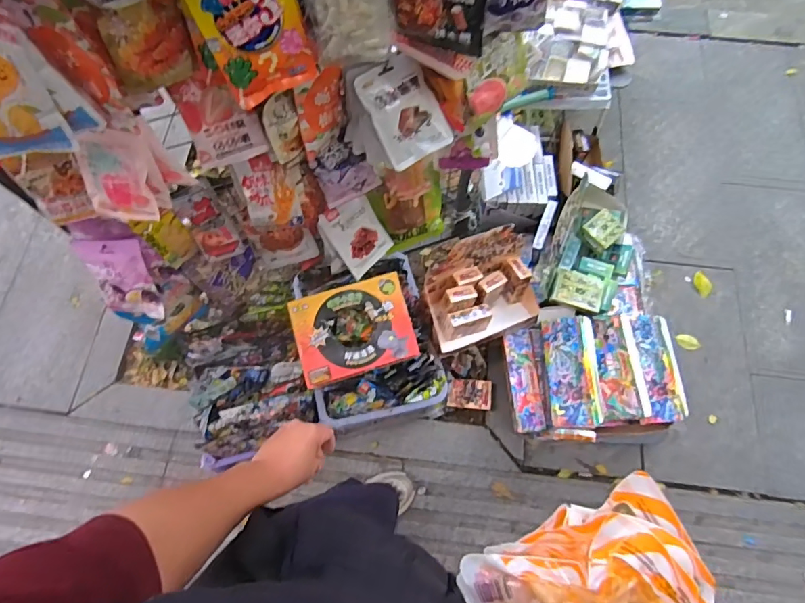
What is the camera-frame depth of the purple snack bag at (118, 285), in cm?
89.3
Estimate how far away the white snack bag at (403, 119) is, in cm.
78.2
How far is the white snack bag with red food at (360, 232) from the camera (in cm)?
110.0
